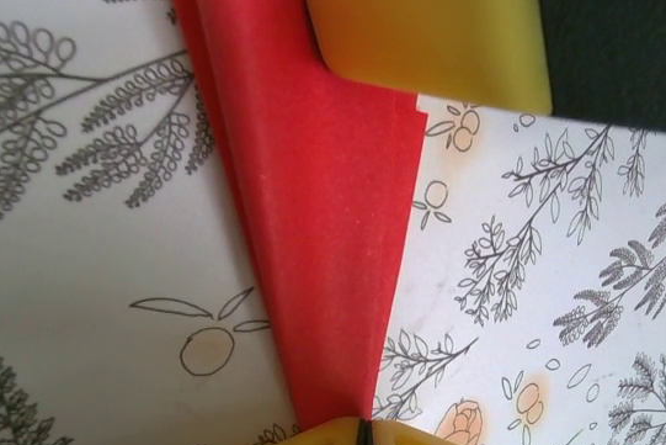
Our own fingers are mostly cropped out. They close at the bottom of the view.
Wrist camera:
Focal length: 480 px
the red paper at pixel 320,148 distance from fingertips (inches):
2
